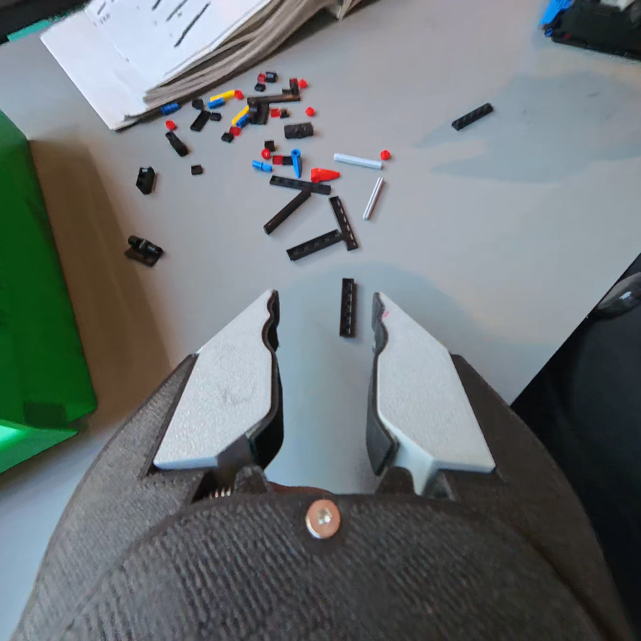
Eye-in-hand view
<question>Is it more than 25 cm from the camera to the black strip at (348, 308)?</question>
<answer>nope</answer>
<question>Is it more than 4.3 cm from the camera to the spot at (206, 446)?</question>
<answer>yep</answer>
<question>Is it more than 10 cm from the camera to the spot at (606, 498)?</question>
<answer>yep</answer>
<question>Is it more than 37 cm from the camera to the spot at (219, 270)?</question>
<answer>nope</answer>
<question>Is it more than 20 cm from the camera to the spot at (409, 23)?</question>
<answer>yep</answer>
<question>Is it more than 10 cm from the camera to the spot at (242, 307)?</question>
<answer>yep</answer>
